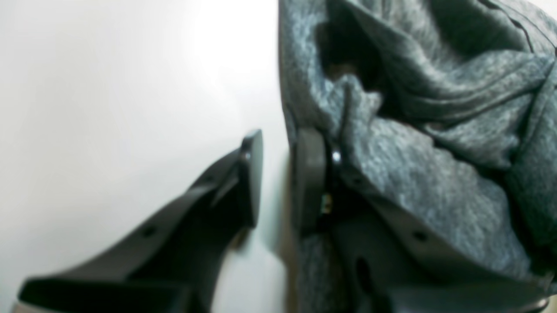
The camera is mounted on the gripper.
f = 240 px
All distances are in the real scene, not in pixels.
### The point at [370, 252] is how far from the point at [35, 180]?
Close to 0.136 metres.

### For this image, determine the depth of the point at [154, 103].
Estimated at 0.108 metres.

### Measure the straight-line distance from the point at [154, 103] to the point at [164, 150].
They're about 0.022 metres apart.

